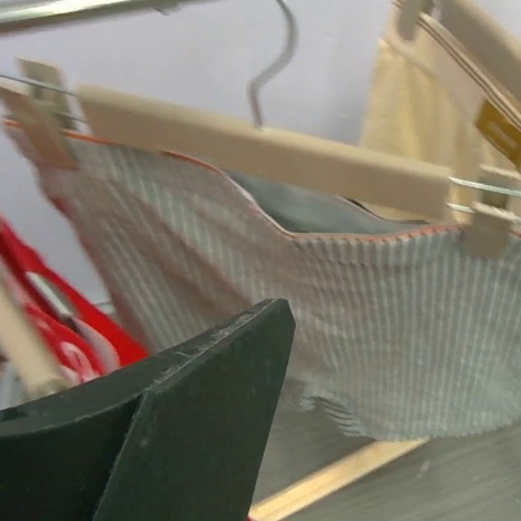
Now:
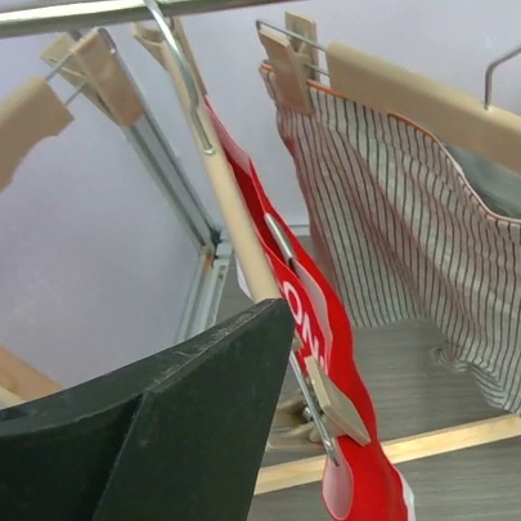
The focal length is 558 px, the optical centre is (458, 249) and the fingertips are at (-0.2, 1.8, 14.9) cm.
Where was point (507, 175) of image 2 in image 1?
[301, 195]
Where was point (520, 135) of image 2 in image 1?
[299, 150]
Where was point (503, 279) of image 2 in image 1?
[323, 301]
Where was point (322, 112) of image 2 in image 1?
[88, 163]
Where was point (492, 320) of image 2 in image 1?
[325, 347]
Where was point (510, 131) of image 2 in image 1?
[288, 149]
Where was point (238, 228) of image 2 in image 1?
out of view
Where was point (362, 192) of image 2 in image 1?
[157, 242]
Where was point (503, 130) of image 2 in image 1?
[281, 148]
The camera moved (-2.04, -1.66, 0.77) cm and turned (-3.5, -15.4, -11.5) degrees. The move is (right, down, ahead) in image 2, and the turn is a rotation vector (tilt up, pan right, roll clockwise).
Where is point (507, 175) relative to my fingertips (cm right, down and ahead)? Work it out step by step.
Match in image 1: (301, 195)
Lens distortion: small
Without the rotation = (301, 195) rotated by (3.5, 15.4, 11.5) degrees = (470, 148)
Shift in x = 470 - 507 = -37 px
Pixels from centre = 470 - 458 = 12 px
Depth = (focal length * move right - pixels from centre * move ahead) / shift = (558 * (-2.04) - 12 * 0.77) / (-37) = (-1138.32 - 9.24) / (-37) = -1147.56 / (-37) = 31.0 cm
Right of the camera = (x - centre x) * depth / focal length = (507 - 458) * 31.0 / 558 = 2.7 cm
Down from the camera = (y - centre y) * depth / focal length = (175 - 249) * 31.0 / 558 = -4.1 cm
From the fingertips = (right, down, depth) - fingertips = (2.7, -4.1, 31.0) - (-0.2, 1.8, 14.9) = (2.9, -5.9, 16.1) cm
Is that point where the fingertips would close? no
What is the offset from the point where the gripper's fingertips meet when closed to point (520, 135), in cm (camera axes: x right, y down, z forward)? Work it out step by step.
Match in image 1: (299, 150)
Lens distortion: small
Without the rotation = (299, 150) rotated by (3.5, 15.4, 11.5) degrees = (477, 104)
Shift in x = 477 - 520 = -43 px
Pixels from centre = 477 - 458 = 19 px
Depth = (focal length * move right - pixels from centre * move ahead) / shift = (558 * (-2.04) - 19 * 0.77) / (-43) = (-1138.32 - 14.63) / (-43) = -1152.95 / (-43) = 26.8 cm
Right of the camera = (x - centre x) * depth / focal length = (520 - 458) * 26.8 / 558 = 3.0 cm
Down from the camera = (y - centre y) * depth / focal length = (135 - 249) * 26.8 / 558 = -5.5 cm
From the fingertips = (right, down, depth) - fingertips = (3.0, -5.5, 26.8) - (-0.2, 1.8, 14.9) = (3.2, -7.3, 11.9) cm
Is that point where the fingertips would close? no
